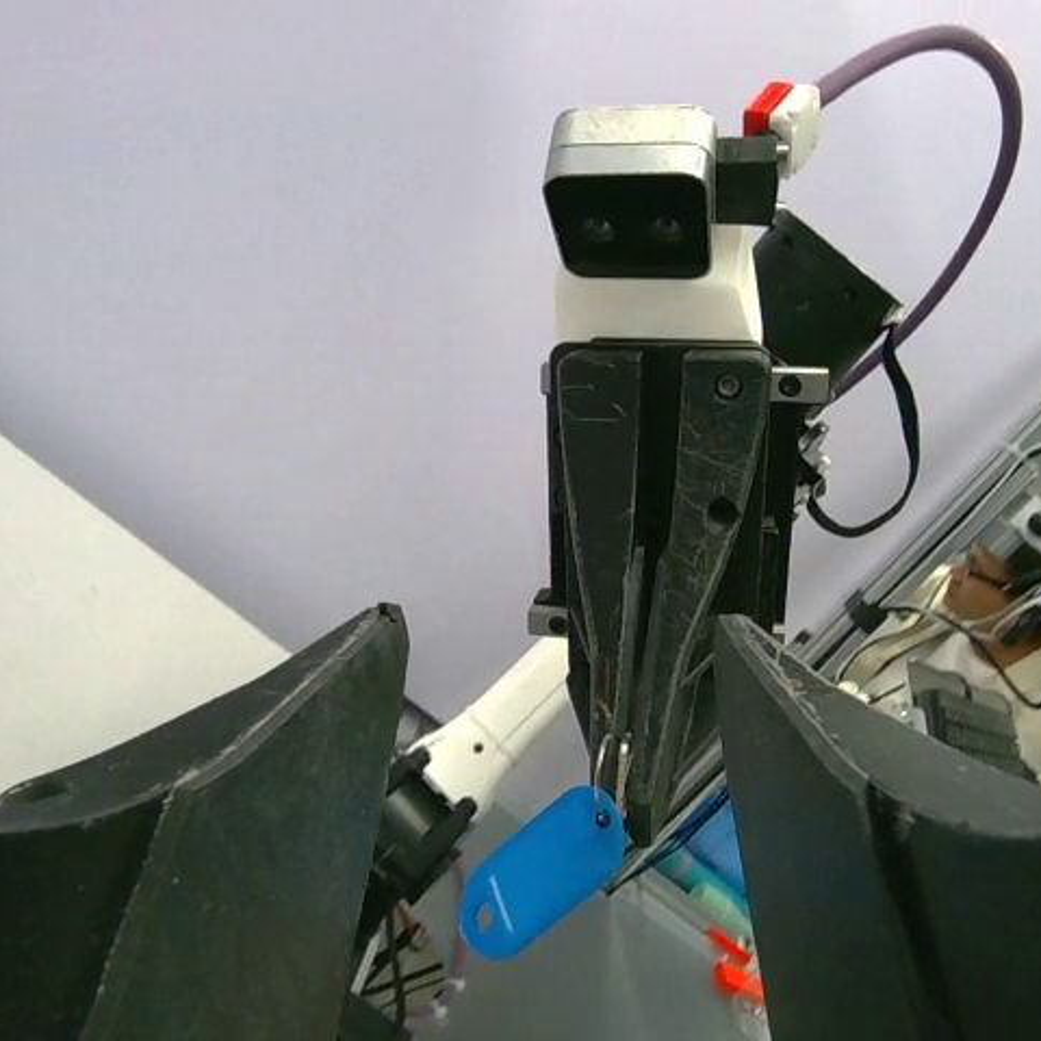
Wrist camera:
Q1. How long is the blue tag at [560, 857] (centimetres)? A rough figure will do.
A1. 4 centimetres

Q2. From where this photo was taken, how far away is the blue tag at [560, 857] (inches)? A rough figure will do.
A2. 7 inches

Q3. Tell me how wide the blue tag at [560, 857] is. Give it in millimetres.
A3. 19 millimetres

